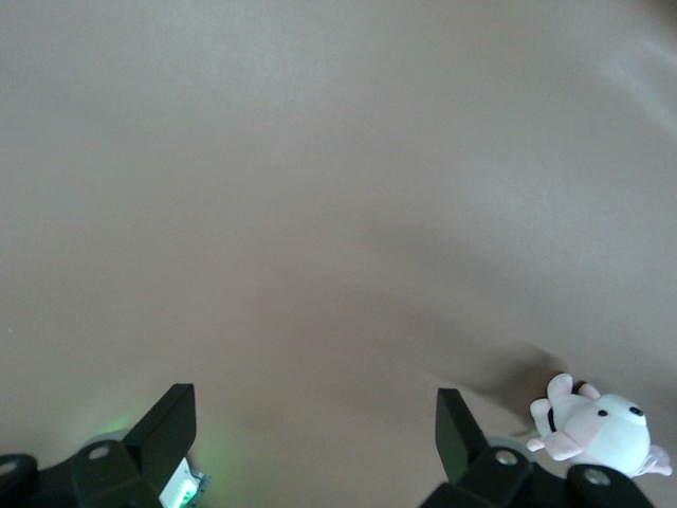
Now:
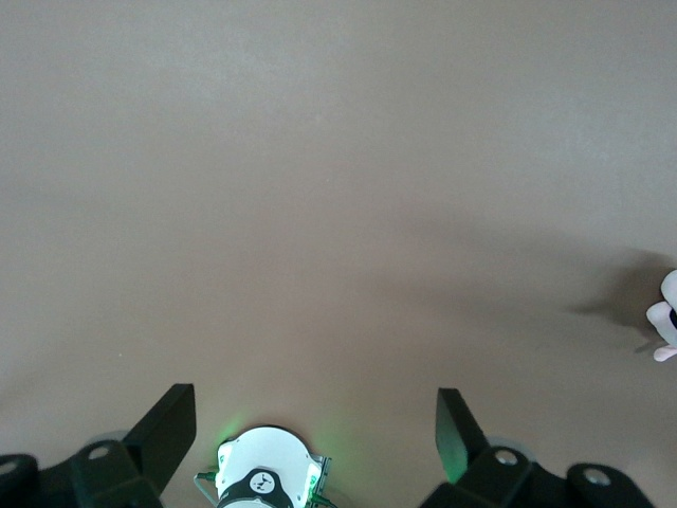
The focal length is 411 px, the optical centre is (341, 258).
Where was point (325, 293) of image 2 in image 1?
[242, 318]
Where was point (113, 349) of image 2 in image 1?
[3, 322]
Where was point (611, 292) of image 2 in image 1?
[505, 379]
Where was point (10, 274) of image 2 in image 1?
out of view
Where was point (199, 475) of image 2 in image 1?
hidden
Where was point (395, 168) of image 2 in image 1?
[338, 219]
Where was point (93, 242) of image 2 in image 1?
[7, 208]
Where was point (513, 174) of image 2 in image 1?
[446, 253]
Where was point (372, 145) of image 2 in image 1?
[322, 191]
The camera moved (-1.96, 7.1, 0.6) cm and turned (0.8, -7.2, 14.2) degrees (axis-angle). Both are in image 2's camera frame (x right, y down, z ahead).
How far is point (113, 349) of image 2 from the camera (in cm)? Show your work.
Same point in image 1: (3, 322)
Lens distortion: small
With the camera's turn undone = (3, 322) rotated by (-0.8, 7.2, -14.2) degrees = (104, 391)
Disparity in y = 391 - 349 = 42 px
Pixels from centre = 391 - 258 = 133 px
Depth = (focal length · move down - pixels from centre · move ahead) / disparity = (411 · 7.1 - 133 · 0.6) / 42 = (2918.1 - 79.8) / 42 = 2838.3 / 42 = 67.6 cm
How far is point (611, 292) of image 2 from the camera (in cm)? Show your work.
Same point in image 1: (505, 379)
Lens distortion: small
With the camera's turn undone = (505, 379) rotated by (-0.8, 7.2, -14.2) degrees = (597, 340)
Disparity in y = 340 - 292 = 48 px
Pixels from centre = 340 - 258 = 82 px
Depth = (focal length · move down - pixels from centre · move ahead) / disparity = (411 · 7.1 - 82 · 0.6) / 48 = (2918.1 - 49.2) / 48 = 2868.9 / 48 = 59.8 cm
